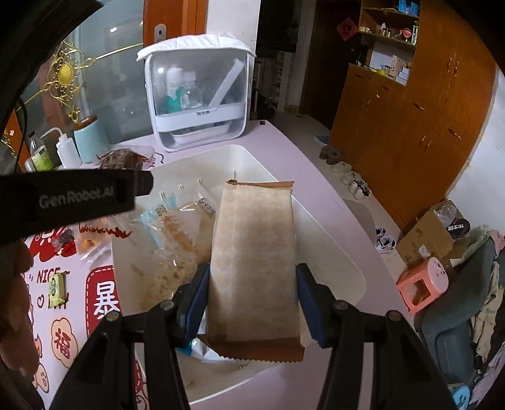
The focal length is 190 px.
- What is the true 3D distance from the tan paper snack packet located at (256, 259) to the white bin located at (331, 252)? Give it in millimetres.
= 140
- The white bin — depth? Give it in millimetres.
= 219
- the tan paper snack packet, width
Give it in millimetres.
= 52
